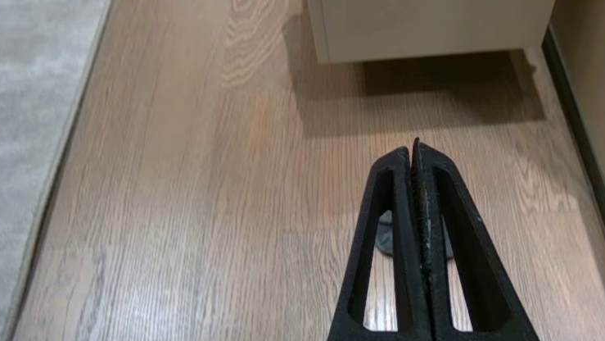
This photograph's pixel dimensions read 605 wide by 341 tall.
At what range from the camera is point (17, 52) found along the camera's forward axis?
45.10 inches

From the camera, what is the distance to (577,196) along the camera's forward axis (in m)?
0.795

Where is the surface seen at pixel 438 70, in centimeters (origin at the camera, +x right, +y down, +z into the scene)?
(25.6, -18.9, 97.5)

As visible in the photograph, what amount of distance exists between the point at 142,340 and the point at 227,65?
534 mm

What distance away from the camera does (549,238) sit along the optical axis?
0.759m

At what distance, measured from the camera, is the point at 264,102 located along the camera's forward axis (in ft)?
3.256

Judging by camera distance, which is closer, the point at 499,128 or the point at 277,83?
the point at 499,128

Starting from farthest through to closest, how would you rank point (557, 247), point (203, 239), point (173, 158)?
point (173, 158) → point (203, 239) → point (557, 247)

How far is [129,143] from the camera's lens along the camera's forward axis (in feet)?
3.214

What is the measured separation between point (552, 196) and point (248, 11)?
2.362ft

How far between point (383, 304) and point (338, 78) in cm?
45.8

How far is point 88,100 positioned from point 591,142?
2.968 ft

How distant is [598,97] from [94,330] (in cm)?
82.5

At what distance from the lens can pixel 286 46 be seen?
1066 millimetres

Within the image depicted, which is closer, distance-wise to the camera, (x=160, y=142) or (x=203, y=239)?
(x=203, y=239)

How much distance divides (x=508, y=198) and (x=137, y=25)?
830 millimetres

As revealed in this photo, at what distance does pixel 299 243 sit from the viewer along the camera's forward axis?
819 mm

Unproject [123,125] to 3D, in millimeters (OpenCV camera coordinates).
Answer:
(-321, -81, 1005)

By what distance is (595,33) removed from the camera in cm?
75.3

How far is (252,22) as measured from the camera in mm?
1117

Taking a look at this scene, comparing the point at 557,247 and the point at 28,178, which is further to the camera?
the point at 28,178

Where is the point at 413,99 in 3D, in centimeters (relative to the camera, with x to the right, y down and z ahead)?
(20.3, -13.0, 94.5)

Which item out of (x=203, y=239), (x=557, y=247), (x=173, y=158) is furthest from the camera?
(x=173, y=158)
